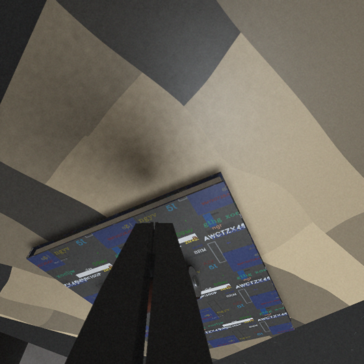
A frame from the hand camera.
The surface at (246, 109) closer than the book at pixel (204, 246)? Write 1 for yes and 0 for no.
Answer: 1
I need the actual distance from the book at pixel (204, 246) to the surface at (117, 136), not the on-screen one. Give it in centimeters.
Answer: 8.5
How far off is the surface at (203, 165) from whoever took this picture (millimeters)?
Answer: 125
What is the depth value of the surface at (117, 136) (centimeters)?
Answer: 11.4
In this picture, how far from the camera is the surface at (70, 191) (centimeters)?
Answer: 13.3
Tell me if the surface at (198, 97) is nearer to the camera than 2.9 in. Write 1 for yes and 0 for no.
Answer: 0
